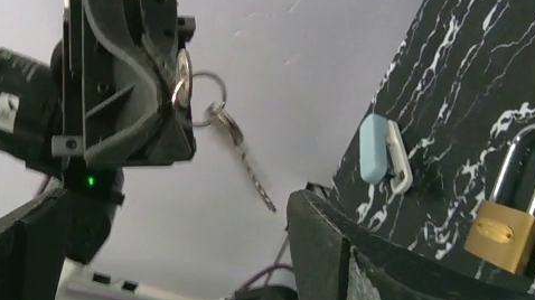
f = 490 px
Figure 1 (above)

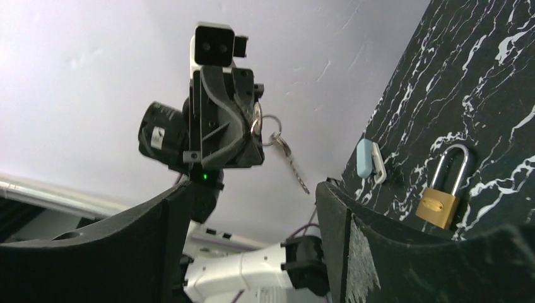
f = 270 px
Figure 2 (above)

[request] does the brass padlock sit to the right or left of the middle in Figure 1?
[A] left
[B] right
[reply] [B]
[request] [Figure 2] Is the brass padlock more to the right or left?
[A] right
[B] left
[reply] [A]
